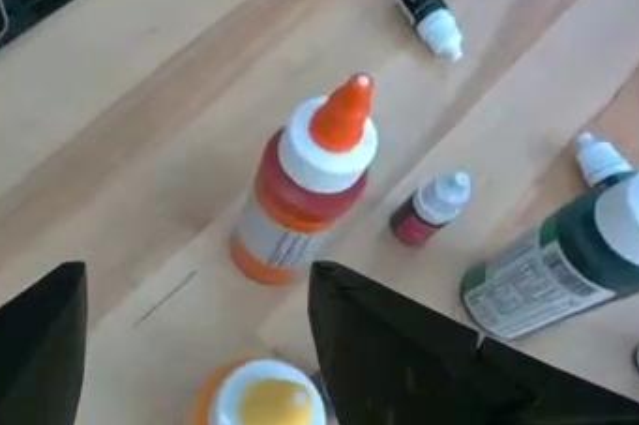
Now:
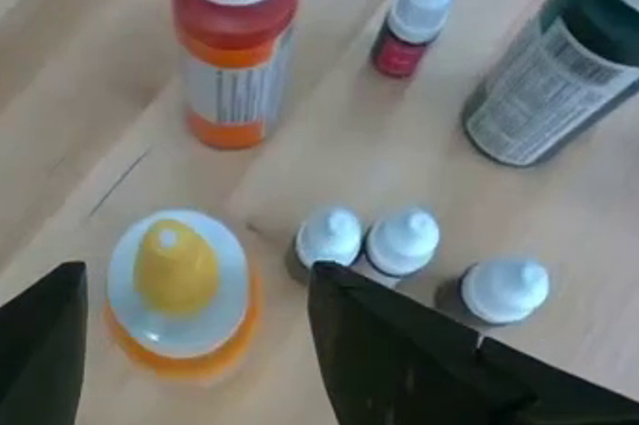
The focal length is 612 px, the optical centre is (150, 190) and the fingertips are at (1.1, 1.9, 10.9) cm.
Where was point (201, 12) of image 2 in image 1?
[284, 186]
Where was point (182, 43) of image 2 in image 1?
[257, 201]
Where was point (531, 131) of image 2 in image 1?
[519, 315]
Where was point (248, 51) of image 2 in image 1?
[313, 224]
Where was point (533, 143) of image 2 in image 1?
[519, 324]
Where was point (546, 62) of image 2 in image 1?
[541, 269]
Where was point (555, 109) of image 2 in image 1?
[542, 304]
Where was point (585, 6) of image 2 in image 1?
[577, 238]
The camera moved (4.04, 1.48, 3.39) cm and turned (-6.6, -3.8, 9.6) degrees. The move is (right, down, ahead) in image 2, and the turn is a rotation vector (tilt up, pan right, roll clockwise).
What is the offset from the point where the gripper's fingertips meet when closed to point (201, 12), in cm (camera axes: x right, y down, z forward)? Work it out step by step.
In image 1: (284, 186)
Lens distortion: small
Corrected for the turn = (284, 186) rotated by (6.6, 3.8, -9.6) degrees = (320, 88)
Parallax in x = 320 - 201 = 119 px
Pixels from centre = 320 - 150 = 170 px
Depth = (focal length * move right - pixels from centre * move ahead) / parallax = (612 * 4.04 - 170 * 3.39) / 119 = (2472.48 - 576.3) / 119 = 1896.18 / 119 = 15.9 cm
Right of the camera = (x - centre x) * depth / focal length = (201 - 150) * 15.9 / 612 = 1.3 cm
Down from the camera = (y - centre y) * depth / focal length = (12 - 190) * 15.9 / 612 = -4.6 cm
Offset = (right, down, depth) - fingertips = (1.3, -4.6, 15.9) - (1.1, 1.9, 10.9) = (0.2, -6.5, 5.0) cm
Is that point where the fingertips would close? no
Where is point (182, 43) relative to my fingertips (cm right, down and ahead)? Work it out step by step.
In image 1: (257, 201)
Lens distortion: small
Corrected for the turn = (257, 201) rotated by (6.6, 3.8, -9.6) degrees = (294, 108)
Parallax in x = 294 - 182 = 112 px
Pixels from centre = 294 - 150 = 144 px
Depth = (focal length * move right - pixels from centre * move ahead) / parallax = (612 * 4.04 - 144 * 3.39) / 112 = (2472.48 - 488.16) / 112 = 1984.32 / 112 = 17.7 cm
Right of the camera = (x - centre x) * depth / focal length = (182 - 150) * 17.7 / 612 = 0.9 cm
Down from the camera = (y - centre y) * depth / focal length = (43 - 190) * 17.7 / 612 = -4.3 cm
Offset = (right, down, depth) - fingertips = (0.9, -4.3, 17.7) - (1.1, 1.9, 10.9) = (-0.2, -6.2, 6.8) cm
Is that point where the fingertips would close? no
